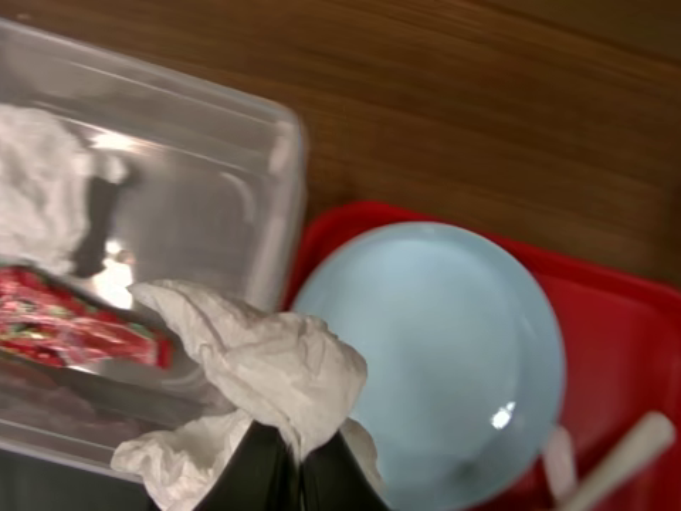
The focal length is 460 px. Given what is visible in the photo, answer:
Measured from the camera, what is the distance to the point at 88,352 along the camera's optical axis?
275mm

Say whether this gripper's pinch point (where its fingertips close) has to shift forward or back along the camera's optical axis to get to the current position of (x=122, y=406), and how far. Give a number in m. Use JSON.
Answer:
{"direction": "forward", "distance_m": 0.174}

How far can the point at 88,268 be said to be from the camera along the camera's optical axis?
0.945ft

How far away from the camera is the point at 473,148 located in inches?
13.39

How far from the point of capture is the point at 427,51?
1.114ft

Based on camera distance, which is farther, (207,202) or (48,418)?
(207,202)

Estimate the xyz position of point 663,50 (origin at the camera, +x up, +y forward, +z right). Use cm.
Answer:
(15.5, 36.9, 24.3)

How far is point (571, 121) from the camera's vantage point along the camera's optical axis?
354mm

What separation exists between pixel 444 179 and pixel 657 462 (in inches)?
9.76

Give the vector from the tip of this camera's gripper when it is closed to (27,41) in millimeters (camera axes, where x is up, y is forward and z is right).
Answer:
(133, 105, -135)

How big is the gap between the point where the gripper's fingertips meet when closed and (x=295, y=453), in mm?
23

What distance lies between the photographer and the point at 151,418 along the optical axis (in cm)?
26.8

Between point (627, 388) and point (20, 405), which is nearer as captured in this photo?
point (20, 405)

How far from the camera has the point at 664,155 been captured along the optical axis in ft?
1.193

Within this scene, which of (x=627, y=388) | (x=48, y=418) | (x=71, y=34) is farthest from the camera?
(x=627, y=388)

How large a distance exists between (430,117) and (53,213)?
25.9cm

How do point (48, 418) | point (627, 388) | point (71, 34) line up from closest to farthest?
point (48, 418), point (71, 34), point (627, 388)

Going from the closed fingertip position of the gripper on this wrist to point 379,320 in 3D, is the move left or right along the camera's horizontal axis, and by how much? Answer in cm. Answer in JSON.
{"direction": "right", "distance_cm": 3.5}

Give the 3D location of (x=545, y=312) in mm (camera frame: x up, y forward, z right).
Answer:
(-38, 314, 134)

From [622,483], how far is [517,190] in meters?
0.217

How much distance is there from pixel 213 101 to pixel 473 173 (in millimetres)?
200

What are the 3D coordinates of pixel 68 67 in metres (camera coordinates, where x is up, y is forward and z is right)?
(0.091, 0.211, -0.131)

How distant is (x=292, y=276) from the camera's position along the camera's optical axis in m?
0.302

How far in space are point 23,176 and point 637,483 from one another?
1.498ft

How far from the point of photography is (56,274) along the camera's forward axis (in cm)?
27.4

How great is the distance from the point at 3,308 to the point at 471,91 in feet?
1.150
